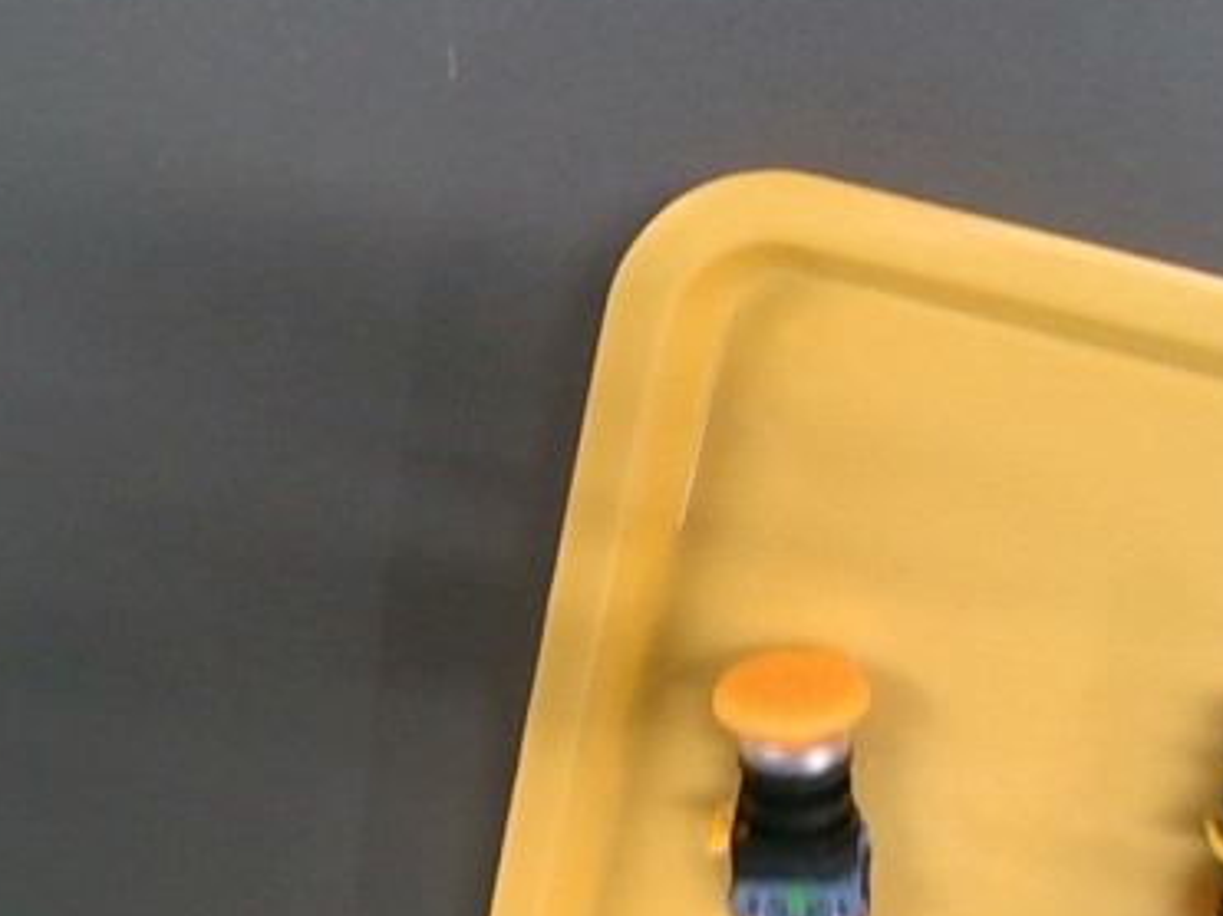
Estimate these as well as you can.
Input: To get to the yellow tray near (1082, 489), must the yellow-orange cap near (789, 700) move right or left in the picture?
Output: Right
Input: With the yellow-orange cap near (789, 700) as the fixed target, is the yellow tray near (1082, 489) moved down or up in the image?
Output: Down
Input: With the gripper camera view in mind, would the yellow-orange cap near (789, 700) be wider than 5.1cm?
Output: No
